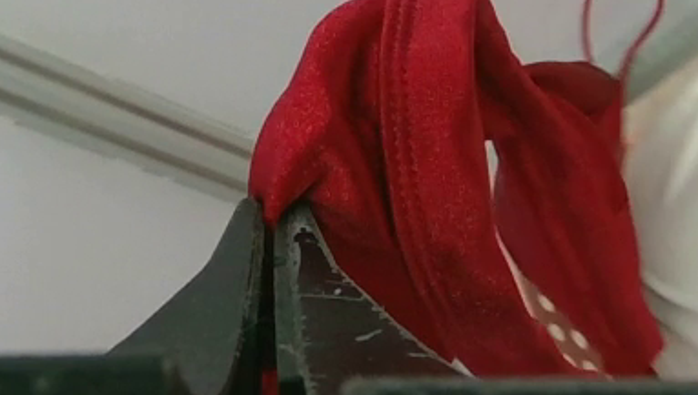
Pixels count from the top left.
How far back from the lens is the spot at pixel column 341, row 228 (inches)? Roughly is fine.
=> Close to 5 in.
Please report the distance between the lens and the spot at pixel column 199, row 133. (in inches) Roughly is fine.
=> Close to 19 in.
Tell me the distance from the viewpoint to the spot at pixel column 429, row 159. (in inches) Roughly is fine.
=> About 6 in.
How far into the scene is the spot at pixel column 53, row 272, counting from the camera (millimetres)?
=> That's 385 mm.
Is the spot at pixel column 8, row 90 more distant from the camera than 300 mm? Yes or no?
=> Yes.
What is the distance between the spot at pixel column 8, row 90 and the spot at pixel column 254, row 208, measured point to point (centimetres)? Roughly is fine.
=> That's roughly 33 cm.
